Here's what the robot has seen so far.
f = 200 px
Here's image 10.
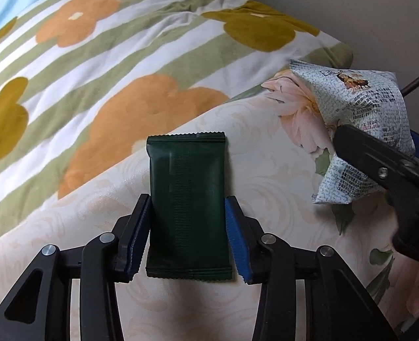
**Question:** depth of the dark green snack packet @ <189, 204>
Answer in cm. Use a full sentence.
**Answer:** Looking through the camera, the dark green snack packet @ <189, 204> is about 11.2 centimeters away.

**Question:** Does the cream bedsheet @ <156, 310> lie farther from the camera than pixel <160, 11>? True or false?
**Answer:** false

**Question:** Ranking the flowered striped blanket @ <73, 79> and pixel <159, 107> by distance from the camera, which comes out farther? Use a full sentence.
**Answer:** Out of the flowered striped blanket @ <73, 79> and pixel <159, 107>, the one further from the camera is the flowered striped blanket @ <73, 79>.

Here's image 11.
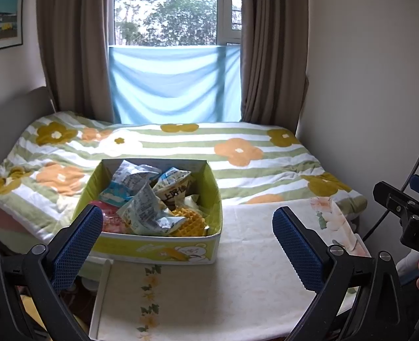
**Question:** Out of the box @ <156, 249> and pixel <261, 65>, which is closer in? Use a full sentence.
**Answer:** Between the box @ <156, 249> and pixel <261, 65>, the one closer to the camera is the box @ <156, 249>.

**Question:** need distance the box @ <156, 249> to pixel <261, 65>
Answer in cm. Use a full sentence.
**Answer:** The 3D distance between the box @ <156, 249> and pixel <261, 65> comes to 141.6 centimeters.

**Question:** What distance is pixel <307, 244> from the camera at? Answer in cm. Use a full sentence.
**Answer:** From the viewpoint of this photo, pixel <307, 244> is 8.3 centimeters away.

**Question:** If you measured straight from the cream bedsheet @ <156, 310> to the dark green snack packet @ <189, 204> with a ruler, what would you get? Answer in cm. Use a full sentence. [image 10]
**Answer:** The Euclidean distance from the cream bedsheet @ <156, 310> to the dark green snack packet @ <189, 204> measures 7.4 centimeters.

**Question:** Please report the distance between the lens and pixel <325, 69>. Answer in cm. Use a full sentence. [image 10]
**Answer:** Relative to the camera, pixel <325, 69> sits at a depth of 11.4 centimeters.

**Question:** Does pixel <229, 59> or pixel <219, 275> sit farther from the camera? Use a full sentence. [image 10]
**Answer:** Between pixel <229, 59> and pixel <219, 275>, the more distant from the lens is pixel <229, 59>.

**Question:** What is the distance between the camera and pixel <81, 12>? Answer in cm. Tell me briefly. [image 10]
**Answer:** The z-distance from the camera to pixel <81, 12> is 37.7 centimeters.

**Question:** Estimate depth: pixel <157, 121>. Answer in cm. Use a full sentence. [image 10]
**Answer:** The estimated depth of pixel <157, 121> from the camera is 27.2 centimeters.

